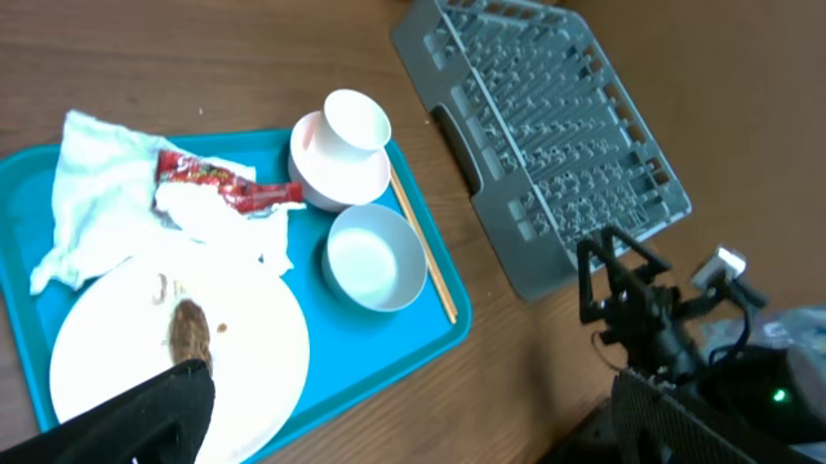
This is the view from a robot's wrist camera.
Prompt: Should the TCP slide left or right to align with the red wrapper? Tell me briefly.
Response: Easy: left.

Prompt: Does the end effector need a leftward or rightward shift to align with the white napkin near (107, 223)? Tell me briefly.
Response: From what I can see, left.

Prompt: Is the cup near (351, 135) within 3 centimetres of the gripper's line of approach?
Response: no

Prompt: Report the distance the white napkin near (107, 223) lies ahead of the fingertips along the gripper's heading. Tell me briefly.
Response: About 24.0 centimetres, forward only.

Prompt: Tell me how much farther the gripper must advance to line up with the cup near (351, 135). Tell me briefly.
Response: About 36.0 centimetres along the axis.

